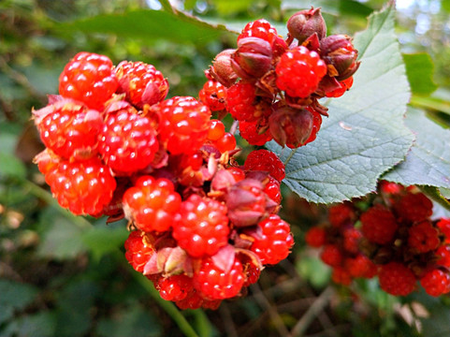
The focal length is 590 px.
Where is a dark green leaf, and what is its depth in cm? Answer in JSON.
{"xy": [357, 124], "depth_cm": 14.5}
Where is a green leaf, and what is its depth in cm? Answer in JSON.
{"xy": [148, 26], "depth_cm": 20.4}
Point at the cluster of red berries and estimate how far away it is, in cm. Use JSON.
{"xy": [162, 180], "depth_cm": 10.7}
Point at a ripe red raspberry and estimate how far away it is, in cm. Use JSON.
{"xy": [81, 185], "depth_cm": 10.6}
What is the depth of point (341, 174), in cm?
13.5
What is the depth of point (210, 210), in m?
0.106
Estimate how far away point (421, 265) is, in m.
0.158
